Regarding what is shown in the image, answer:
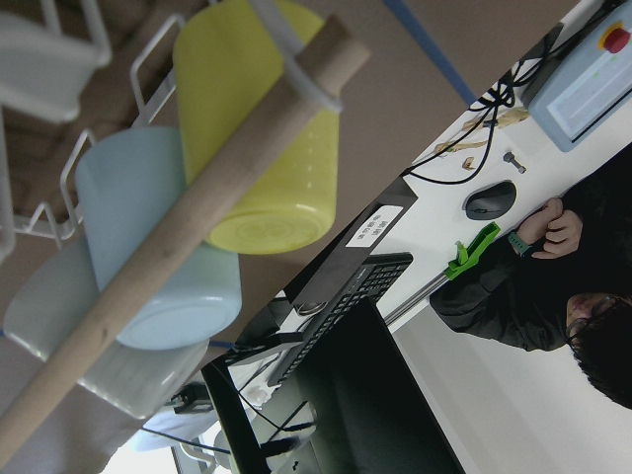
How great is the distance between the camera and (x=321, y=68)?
0.11 meters

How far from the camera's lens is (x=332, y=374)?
0.63 meters

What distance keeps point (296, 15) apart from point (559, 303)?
3.686 ft

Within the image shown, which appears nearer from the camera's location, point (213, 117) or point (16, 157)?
point (213, 117)

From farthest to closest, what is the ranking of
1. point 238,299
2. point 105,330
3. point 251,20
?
point 238,299 → point 251,20 → point 105,330

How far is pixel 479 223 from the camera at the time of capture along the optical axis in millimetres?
923

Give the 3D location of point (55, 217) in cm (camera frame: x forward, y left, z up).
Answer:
(32.6, 18.7, 1.3)

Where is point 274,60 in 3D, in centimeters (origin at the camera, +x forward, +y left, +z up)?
(17.3, 1.6, 6.6)

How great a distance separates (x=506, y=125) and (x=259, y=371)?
661 mm

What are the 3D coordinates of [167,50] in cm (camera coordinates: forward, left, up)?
(26.7, 8.8, 10.8)

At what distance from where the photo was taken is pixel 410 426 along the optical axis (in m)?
0.53

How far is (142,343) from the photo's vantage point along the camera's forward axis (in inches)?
7.98

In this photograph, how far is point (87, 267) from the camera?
225mm

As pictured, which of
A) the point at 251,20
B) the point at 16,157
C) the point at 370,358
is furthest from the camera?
the point at 370,358

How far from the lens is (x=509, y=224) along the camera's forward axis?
99.7 centimetres

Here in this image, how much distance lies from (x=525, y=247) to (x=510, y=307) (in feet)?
0.64

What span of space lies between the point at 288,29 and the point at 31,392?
0.16 m

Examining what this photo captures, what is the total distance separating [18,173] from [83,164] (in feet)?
0.37

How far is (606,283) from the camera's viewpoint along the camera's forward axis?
1027 mm

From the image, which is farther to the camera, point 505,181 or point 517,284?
point 517,284

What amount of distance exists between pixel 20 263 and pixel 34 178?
3.32 inches

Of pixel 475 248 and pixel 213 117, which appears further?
pixel 475 248

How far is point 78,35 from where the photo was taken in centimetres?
24.1
